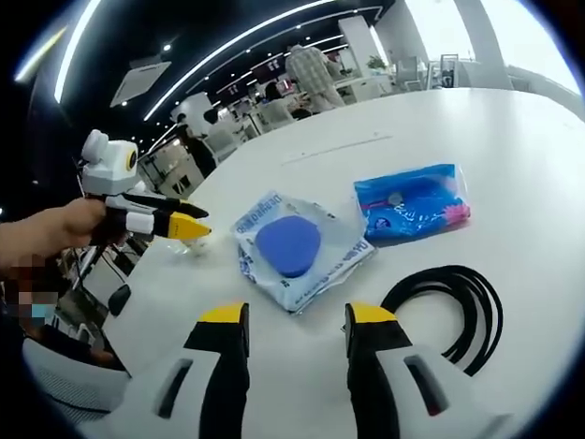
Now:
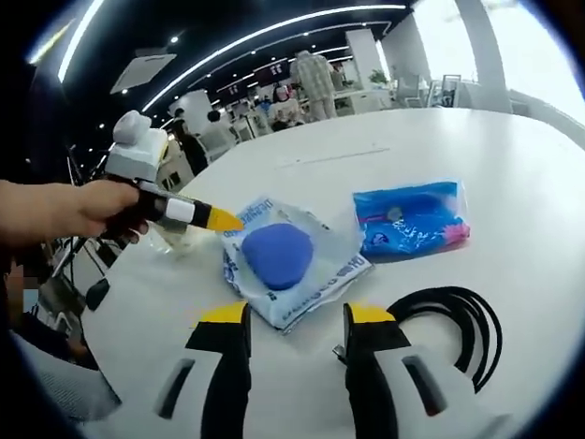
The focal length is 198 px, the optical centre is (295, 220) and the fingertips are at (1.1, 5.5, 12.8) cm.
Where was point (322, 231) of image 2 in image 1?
[328, 220]
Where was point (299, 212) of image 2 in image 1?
[306, 204]
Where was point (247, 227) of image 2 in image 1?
[259, 222]
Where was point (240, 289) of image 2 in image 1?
[255, 280]
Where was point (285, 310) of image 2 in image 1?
[297, 294]
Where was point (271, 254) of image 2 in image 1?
[283, 245]
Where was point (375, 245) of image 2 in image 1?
[378, 229]
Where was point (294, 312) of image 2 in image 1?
[305, 295]
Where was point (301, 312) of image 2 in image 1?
[311, 296]
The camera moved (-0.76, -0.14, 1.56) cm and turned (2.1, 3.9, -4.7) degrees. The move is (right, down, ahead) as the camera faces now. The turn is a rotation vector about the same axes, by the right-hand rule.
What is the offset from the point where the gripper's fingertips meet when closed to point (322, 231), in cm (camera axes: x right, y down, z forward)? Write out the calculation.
Match in image 1: (328, 220)
Lens distortion: small
With the camera's turn undone = (328, 220) rotated by (-2.1, -3.9, 4.7) degrees = (314, 229)
Disparity in x = 314 - 322 = -8 px, too small to triangulate
Estimated depth ≈ 23.0 cm
Right of the camera = (x - centre x) · depth / focal length = (322 - 295) · 23.0 / 198 = 3.1 cm
Down from the camera = (y - centre y) · depth / focal length = (231 - 220) · 23.0 / 198 = 1.3 cm
From the fingertips = (right, down, depth) - fingertips = (3.1, 1.3, 23.0) - (1.1, 5.5, 12.8) = (2.0, -4.2, 10.2) cm
Is that point where the fingertips would close? no
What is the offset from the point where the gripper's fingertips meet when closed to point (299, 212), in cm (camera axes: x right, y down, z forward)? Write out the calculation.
Match in image 1: (306, 204)
Lens distortion: small
With the camera's turn undone = (306, 204) rotated by (-2.1, -3.9, 4.7) degrees = (293, 212)
Disparity in x = 293 - 299 = -6 px, too small to triangulate
Estimated depth ≈ 27.1 cm
Right of the camera ≈ 0.4 cm
Down from the camera ≈ -1.0 cm
From the fingertips = (right, down, depth) - fingertips = (0.4, -1.0, 27.1) - (1.1, 5.5, 12.8) = (-0.7, -6.5, 14.3) cm
Is that point where the fingertips would close? no
